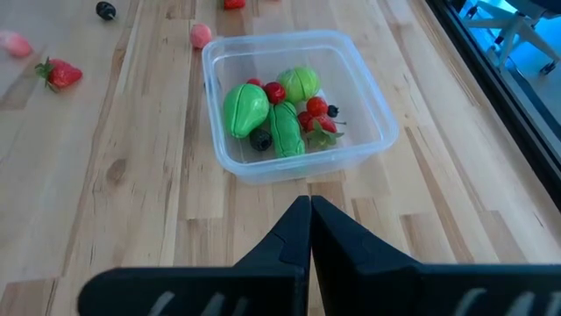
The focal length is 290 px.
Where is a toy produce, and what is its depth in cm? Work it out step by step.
Pixel: (246, 102)
Endpoints: (228, 93), (259, 125)
Apparent size = √((259 − 228)² + (125 − 93)²) = 45 px
True size ≈ 4.9 cm
Depth = focal length × true size / apparent size = 290 × 4.9 / 45 = 31.6 cm
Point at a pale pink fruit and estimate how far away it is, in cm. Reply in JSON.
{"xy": [14, 42], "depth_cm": 35.2}
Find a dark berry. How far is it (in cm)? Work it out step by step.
Pixel: (259, 136)
Endpoints: (252, 131), (267, 147)
Apparent size = √((267 − 252)² + (147 − 131)²) = 22 px
True size ≈ 2.5 cm
Depth = focal length × true size / apparent size = 290 × 2.5 / 22 = 33.0 cm
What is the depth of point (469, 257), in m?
0.282
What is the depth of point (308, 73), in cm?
33.5
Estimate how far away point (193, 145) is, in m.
0.320
